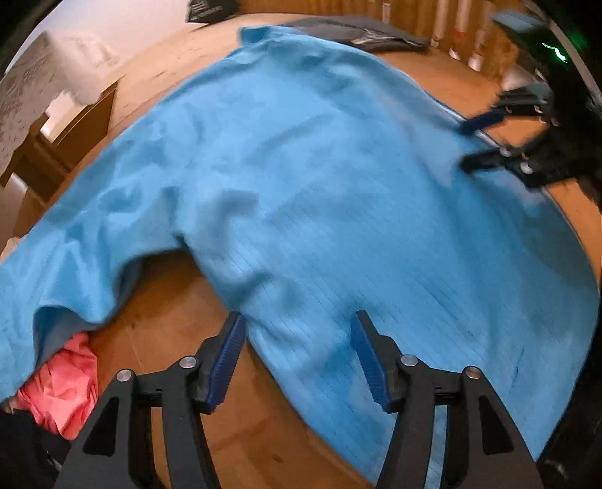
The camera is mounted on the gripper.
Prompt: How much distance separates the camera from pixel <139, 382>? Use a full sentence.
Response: By my estimate, pixel <139, 382> is 2.4 inches from the camera.

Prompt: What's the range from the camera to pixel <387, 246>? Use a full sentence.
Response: The depth at pixel <387, 246> is 5.5 inches.

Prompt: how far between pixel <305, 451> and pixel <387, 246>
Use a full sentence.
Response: Pixel <305, 451> and pixel <387, 246> sit about 5.4 inches from each other.

